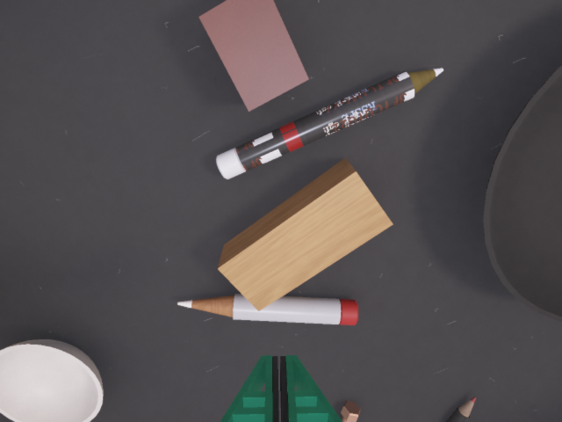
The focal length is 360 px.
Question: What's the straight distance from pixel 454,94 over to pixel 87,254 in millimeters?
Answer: approximately 238 millimetres

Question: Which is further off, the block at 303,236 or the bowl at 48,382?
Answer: the bowl

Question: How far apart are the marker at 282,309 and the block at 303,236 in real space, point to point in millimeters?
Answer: approximately 61 millimetres

